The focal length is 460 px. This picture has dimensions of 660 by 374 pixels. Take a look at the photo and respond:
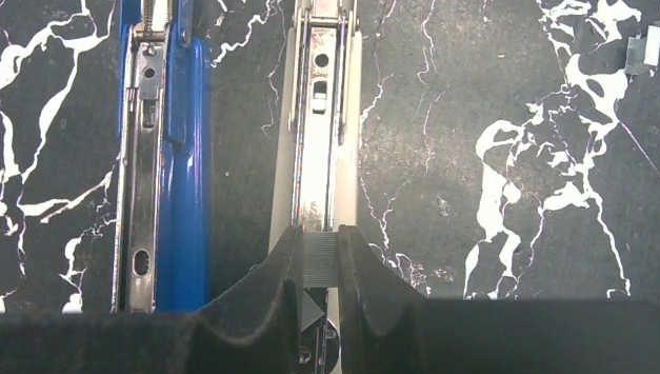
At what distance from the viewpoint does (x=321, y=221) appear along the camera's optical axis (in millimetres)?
167

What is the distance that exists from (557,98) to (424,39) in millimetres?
63

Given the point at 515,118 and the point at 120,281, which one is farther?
the point at 515,118

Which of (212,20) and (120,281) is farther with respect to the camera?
(212,20)

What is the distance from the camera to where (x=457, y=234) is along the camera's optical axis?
194mm

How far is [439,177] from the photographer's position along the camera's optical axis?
0.20 m

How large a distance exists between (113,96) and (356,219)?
0.12 m

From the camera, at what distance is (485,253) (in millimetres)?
193

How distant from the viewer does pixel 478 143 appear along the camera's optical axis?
19.5 centimetres

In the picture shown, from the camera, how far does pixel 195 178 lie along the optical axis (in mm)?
185

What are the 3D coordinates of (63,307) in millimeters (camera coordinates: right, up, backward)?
(-113, -51, -193)

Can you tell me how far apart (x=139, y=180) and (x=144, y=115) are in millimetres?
25

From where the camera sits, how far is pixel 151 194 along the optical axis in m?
0.17

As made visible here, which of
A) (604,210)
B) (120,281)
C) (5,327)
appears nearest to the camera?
(5,327)

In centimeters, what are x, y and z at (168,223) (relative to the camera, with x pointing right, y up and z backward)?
(-6.1, -1.4, -17.3)

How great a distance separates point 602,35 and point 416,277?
5.27 inches

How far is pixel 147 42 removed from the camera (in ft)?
0.57

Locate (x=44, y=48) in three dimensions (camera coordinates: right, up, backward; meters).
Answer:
(-0.127, 0.061, -0.198)

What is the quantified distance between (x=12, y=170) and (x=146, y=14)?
0.09 meters

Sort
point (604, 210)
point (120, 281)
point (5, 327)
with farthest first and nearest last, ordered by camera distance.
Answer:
point (604, 210) > point (120, 281) > point (5, 327)

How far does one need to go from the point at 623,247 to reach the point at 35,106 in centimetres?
26.1

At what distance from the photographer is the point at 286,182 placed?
0.624ft
